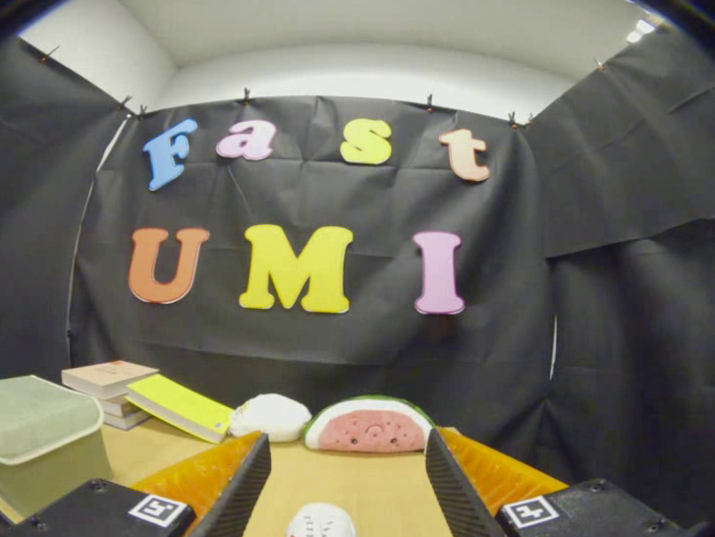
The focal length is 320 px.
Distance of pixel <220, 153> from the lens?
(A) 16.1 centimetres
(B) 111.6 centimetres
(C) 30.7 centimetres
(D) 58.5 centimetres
B

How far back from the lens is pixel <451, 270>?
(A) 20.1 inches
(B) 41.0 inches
B

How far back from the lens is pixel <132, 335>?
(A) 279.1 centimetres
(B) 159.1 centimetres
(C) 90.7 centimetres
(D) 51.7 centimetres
C

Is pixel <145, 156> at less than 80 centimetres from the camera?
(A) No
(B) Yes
A

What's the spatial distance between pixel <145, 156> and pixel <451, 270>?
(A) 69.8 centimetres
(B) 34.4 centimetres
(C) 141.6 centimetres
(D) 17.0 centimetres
C

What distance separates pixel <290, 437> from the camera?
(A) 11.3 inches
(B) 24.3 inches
B

